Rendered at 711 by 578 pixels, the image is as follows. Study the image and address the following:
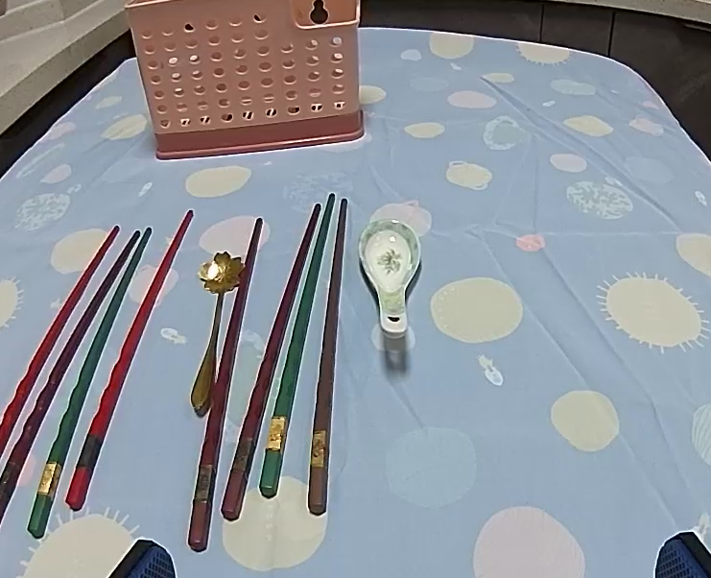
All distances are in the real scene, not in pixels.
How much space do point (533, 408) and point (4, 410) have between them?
0.956 feet

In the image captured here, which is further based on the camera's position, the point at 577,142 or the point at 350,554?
the point at 577,142

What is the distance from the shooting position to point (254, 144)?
49.8cm

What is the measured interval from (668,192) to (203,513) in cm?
40.3

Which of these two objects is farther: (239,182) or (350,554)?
(239,182)

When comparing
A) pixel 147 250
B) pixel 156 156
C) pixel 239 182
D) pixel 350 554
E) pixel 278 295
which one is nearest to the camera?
pixel 350 554

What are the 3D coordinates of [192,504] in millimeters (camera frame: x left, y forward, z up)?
(74, 245, -93)

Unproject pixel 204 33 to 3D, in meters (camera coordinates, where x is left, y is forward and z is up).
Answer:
(0.122, 0.433, 0.205)

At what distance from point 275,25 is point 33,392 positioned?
1.027ft

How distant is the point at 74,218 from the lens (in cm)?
44.4

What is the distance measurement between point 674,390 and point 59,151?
0.58 meters

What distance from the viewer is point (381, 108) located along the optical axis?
54.8 centimetres

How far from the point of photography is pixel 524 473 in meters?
0.24

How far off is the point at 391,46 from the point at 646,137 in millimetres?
311

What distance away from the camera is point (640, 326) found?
0.31 meters

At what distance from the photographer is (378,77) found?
613 millimetres

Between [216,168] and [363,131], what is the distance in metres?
0.13

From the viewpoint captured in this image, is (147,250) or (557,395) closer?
(557,395)

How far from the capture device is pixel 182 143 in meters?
0.50

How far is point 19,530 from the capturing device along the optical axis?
237mm

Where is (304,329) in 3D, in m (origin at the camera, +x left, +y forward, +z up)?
(0.028, 0.323, -0.022)

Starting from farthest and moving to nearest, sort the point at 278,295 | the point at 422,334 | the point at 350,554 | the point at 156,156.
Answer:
the point at 156,156 > the point at 278,295 > the point at 422,334 > the point at 350,554

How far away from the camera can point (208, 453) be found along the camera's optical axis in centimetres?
26.2
